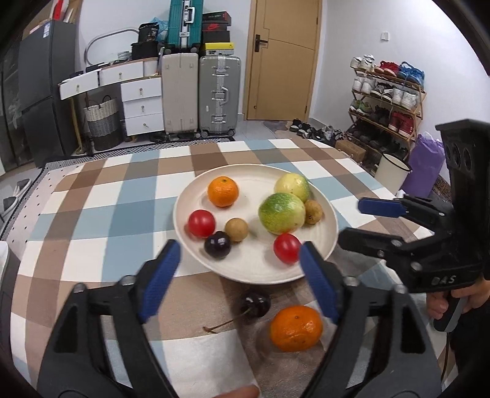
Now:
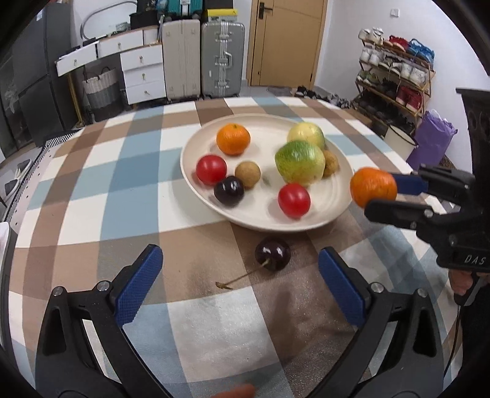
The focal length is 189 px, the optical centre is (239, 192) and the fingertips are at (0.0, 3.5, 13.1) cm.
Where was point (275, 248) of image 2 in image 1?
[257, 298]
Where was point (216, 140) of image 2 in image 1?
[207, 192]
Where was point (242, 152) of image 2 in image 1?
[231, 204]
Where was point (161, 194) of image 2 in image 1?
[156, 243]
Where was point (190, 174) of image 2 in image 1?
[182, 226]
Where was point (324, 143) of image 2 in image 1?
[310, 192]
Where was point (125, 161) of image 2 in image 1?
[123, 206]
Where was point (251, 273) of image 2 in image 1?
[235, 320]
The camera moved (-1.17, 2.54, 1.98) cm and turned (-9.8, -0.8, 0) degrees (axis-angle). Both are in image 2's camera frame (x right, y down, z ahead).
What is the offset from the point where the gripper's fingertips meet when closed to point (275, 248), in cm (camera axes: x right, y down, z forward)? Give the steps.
Match in image 1: (257, 298)
Lens distortion: large, but it mostly cancels out here
Without the rotation = (257, 298) rotated by (9.8, 0.8, 0) degrees = (258, 259)
Disparity in x = 258 − 275 = -17 px
Pixels from centre = 258 − 239 = 19 px
Depth = (focal length × move right − pixels from centre × move ahead) ÷ disparity = (189 × (-1.17) − 19 × 1.98) ÷ (-17) = (-221.13 − 37.62) ÷ (-17) = -258.75 ÷ (-17) = 15.2 cm
Right of the camera ≈ 3.0 cm
Down from the camera ≈ 4.7 cm
Offset = (right, down, depth) − fingertips = (3.0, 4.7, 15.2) − (0.0, 3.5, 13.1) = (3.0, 1.2, 2.1) cm
Would closing now pinch that exact spot? no
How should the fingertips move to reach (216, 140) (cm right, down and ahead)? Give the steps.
Match in image 1: (207, 192)
Lens distortion: too large to triangulate
Estimated depth ≈ 27.0 cm
Right of the camera ≈ -3.5 cm
Down from the camera ≈ -7.7 cm
Offset = (right, down, depth) − fingertips = (-3.5, -7.7, 27.0) − (0.0, 3.5, 13.1) = (-3.5, -11.2, 13.9) cm
Would closing now pinch that exact spot? no
